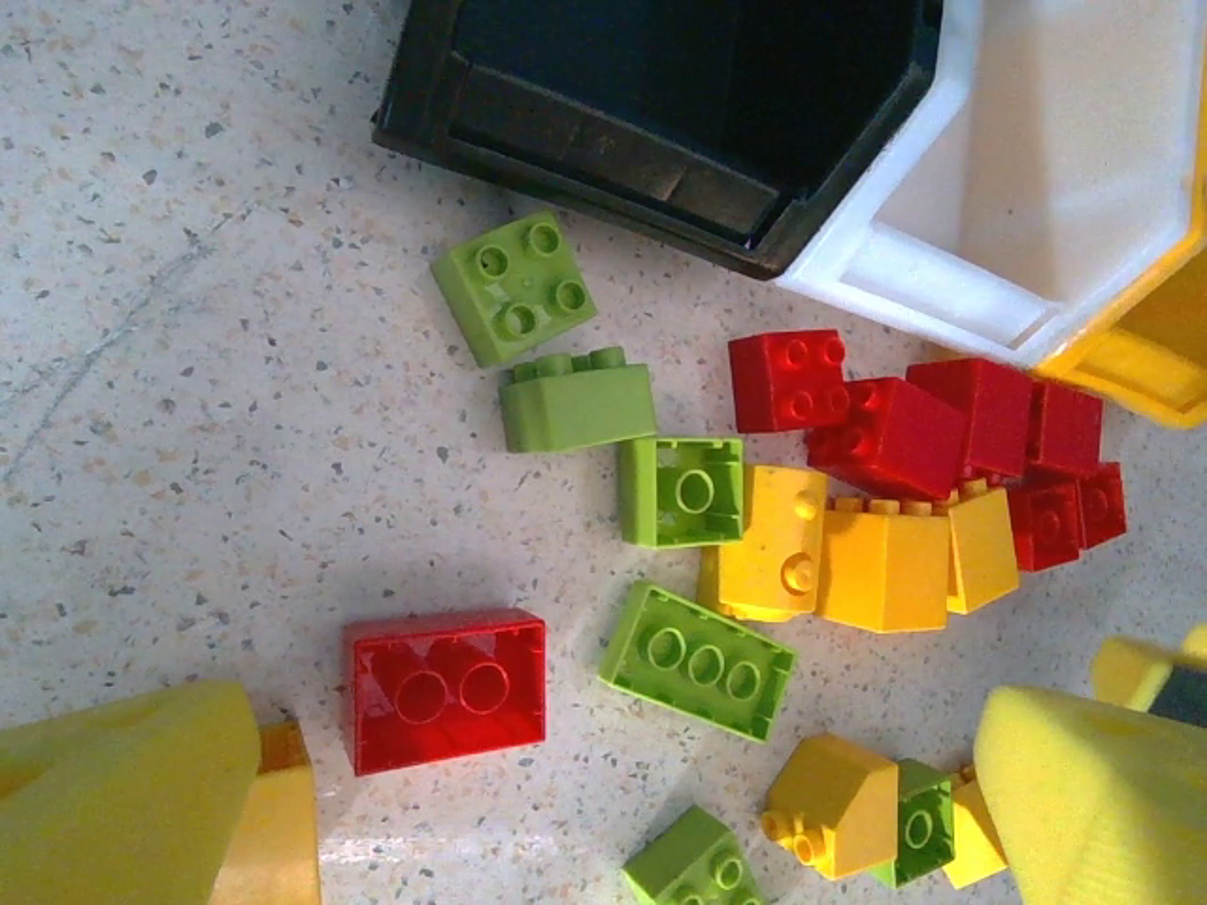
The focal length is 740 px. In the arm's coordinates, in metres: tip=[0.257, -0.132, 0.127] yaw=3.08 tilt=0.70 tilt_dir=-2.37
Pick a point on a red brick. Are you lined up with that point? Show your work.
Red brick: at (447, 689)
Where the gripper would land if lowered straight down: (398, 589)
Gap right in the image ≈ 0.007 m
Gap up in the image ≈ -0.022 m
Image right, in the arm's axes = (cos(yaw), sin(yaw)) = (cos(3.08), sin(3.08)) = (-0.998, 0.062)
Image up, in the arm's axes = (-sin(yaw), cos(yaw)) = (-0.062, -0.998)
Move = gap right · image right + gap up · image up = 0.007 · (-0.998, 0.062) + (-0.022) · (-0.062, -0.998) = (-0.006, 0.022) m
Target = tip + move = (0.257, -0.132) + (-0.006, 0.022) = (0.251, -0.110) m
Distance to move = √((-0.006)² + 0.022²) = 0.023 m
Lined up (within 0.02 m)? 0.023 ≥ 0.02, so no
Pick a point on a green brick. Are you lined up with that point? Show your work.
Green brick: at (698, 660)
Where the gripper would land if lowered straight down: (398, 589)
Gap right in the image ≈ 0.092 m
Gap up in the image ≈ -0.027 m
Image right, in the arm's axes = (cos(yaw), sin(yaw)) = (cos(3.08), sin(3.08)) = (-0.998, 0.062)
Image up, in the arm's axes = (-sin(yaw), cos(yaw)) = (-0.062, -0.998)
Move = gap right · image right + gap up · image up = 0.092 · (-0.998, 0.062) + (-0.027) · (-0.062, -0.998) = (-0.090, 0.033) m
Target = tip + move = (0.257, -0.132) + (-0.090, 0.033) = (0.167, -0.099) m
Distance to move = √((-0.090)² + 0.033²) = 0.096 m
Lined up (within 0.02 m)? 0.096 ≥ 0.02, so no
